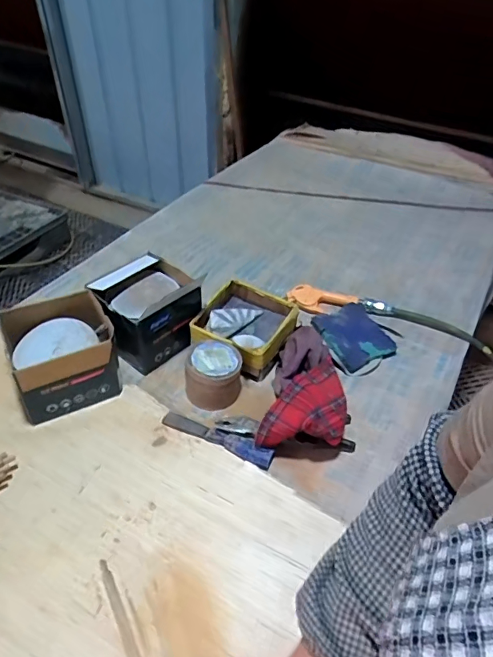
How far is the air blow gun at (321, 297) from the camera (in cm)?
84.7
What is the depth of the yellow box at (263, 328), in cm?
75.8
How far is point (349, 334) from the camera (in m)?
0.77
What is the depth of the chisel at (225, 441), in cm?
64.4
